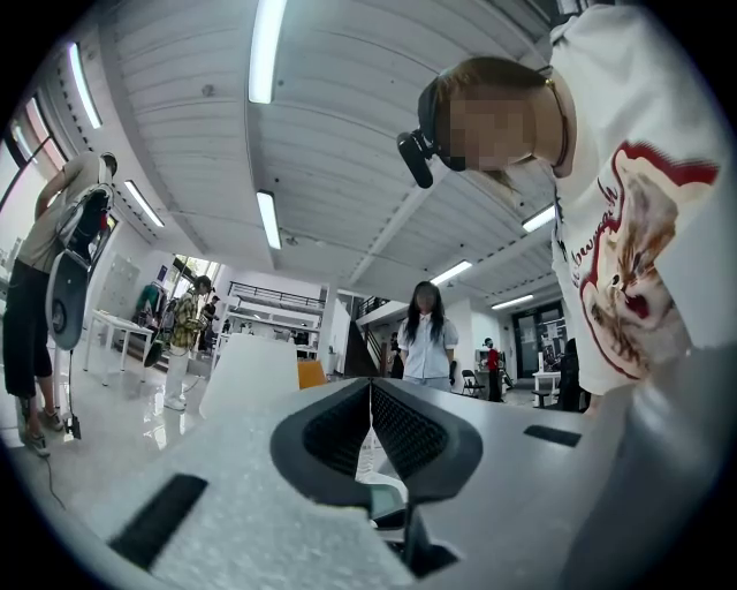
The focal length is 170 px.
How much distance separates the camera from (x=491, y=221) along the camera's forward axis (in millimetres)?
2159

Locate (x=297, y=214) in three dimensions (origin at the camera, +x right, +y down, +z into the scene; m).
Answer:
(-1.102, -1.227, 2.459)

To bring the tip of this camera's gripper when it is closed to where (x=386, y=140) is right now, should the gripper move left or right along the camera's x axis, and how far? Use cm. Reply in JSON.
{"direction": "right", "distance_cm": 16.7}

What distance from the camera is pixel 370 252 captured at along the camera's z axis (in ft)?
10.262

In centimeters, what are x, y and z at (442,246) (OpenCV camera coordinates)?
(131.5, -84.8, 289.2)

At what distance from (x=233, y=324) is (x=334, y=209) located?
10.350 feet

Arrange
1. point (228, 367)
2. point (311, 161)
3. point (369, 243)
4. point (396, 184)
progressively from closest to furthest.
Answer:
point (228, 367), point (311, 161), point (396, 184), point (369, 243)

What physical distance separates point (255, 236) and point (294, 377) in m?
3.587

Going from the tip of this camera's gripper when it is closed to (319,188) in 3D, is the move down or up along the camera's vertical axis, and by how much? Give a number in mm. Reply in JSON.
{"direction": "up", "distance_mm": 1417}

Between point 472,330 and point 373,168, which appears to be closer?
point 373,168

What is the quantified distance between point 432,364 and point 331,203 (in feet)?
7.544

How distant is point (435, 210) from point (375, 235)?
1049mm

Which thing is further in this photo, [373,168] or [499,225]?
[499,225]

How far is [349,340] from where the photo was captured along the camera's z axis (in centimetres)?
664.1

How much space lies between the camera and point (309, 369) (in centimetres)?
186.6

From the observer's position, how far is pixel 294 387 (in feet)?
0.990

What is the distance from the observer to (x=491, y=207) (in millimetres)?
1939

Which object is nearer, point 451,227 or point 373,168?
point 373,168

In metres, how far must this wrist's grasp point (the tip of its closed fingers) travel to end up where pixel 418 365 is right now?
1.316

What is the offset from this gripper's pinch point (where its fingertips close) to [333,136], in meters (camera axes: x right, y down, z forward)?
(-0.360, -1.628, 1.260)

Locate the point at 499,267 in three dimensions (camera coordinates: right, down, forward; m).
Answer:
(2.815, -0.558, 3.220)

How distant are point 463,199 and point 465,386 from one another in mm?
4158

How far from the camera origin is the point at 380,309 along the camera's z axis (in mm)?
6491

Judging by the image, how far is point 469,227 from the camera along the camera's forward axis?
7.749 feet

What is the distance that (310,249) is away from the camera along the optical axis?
10.954 ft

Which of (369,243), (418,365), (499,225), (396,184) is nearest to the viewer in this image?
(418,365)

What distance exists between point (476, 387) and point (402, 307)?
10.383ft
